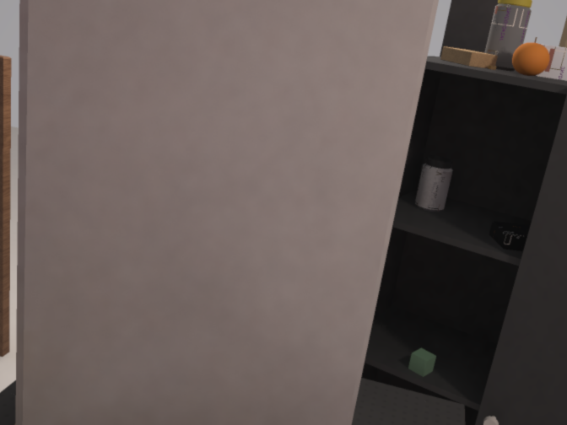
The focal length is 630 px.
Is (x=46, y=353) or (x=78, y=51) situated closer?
(x=78, y=51)

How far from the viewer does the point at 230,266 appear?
1.747ft

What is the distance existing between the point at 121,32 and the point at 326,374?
13.85 inches

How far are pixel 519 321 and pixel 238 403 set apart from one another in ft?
2.388

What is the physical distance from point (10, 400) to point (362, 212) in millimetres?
451

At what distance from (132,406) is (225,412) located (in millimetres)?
84

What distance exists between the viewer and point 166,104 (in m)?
0.476

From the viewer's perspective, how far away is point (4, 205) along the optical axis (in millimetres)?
2066

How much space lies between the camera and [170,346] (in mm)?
545

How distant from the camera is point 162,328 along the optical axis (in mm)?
538

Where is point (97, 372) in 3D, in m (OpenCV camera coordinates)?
(-0.159, 0.136, 0.538)

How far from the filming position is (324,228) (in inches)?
21.24

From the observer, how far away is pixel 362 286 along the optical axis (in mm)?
567

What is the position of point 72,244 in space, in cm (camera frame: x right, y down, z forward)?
(-16.6, 2.5, 49.6)

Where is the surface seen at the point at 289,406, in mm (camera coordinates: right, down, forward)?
(6, 183, 594)

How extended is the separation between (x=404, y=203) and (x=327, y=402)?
823 millimetres

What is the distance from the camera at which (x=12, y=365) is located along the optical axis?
86.59 inches

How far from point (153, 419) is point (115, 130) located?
10.42 inches

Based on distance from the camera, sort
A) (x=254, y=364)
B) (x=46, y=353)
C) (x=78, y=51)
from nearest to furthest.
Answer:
(x=78, y=51)
(x=46, y=353)
(x=254, y=364)

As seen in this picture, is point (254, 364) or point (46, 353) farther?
point (254, 364)

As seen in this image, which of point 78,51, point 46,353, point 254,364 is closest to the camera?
point 78,51

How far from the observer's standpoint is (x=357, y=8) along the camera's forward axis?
0.483m

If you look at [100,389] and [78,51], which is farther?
[100,389]
